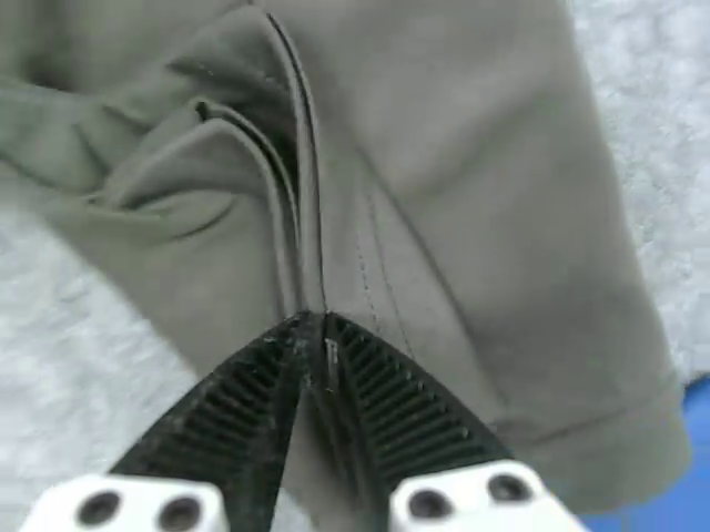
Input: For this image, determine the depth of the point at x=154, y=331. [cm] Tell me briefly.
Output: 13.9cm, roughly.
Input: Which is more close to camera, the point at x=452, y=425 or the point at x=331, y=142? Tell me briefly.
Output: The nearer one is the point at x=452, y=425.
Input: depth from camera for the point at x=277, y=196
[cm] Tell me briefly.
Output: Looks like 12.5cm.
Input: Tell me the distance between the point at x=687, y=90 and the point at x=452, y=425. [cm] Tell me briefly.
Output: Close to 11.7cm.
Input: How far away from the viewer does the point at x=687, y=90 sit, in cm? Tell me briefly.
Output: Roughly 13.9cm.
